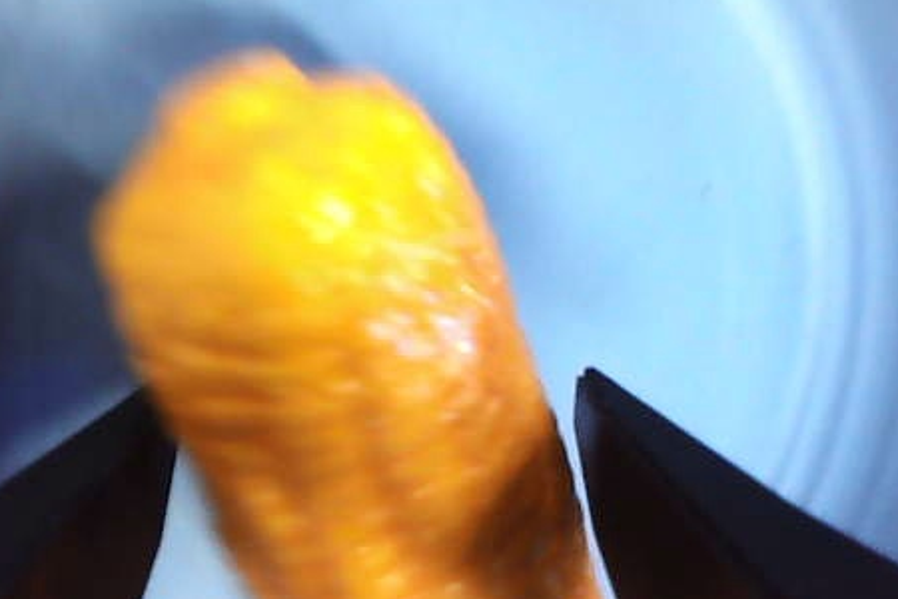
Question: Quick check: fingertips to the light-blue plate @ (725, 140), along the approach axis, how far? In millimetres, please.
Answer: Approximately 83 mm.

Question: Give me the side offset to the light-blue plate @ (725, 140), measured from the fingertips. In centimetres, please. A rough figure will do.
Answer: Right: 7 cm.

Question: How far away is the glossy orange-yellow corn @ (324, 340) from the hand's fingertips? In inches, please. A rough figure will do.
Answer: Approximately 1 in.

